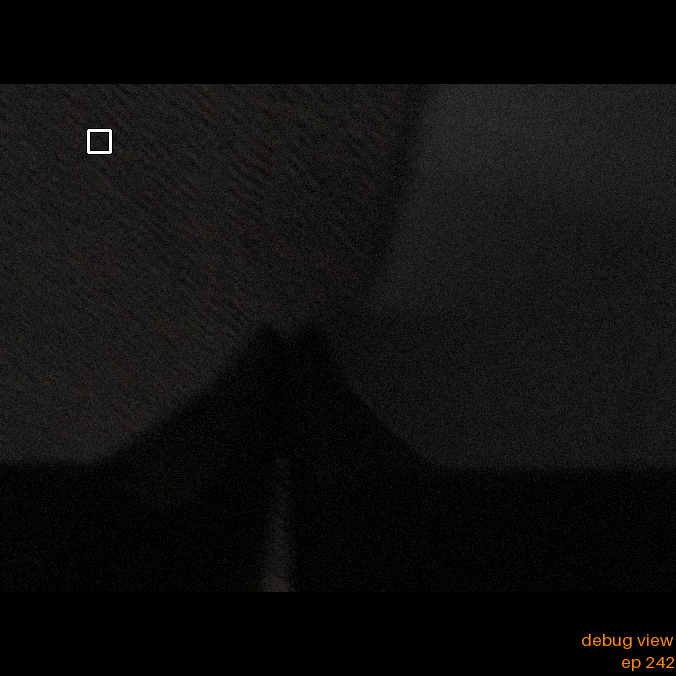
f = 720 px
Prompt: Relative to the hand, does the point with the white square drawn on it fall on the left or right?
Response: left

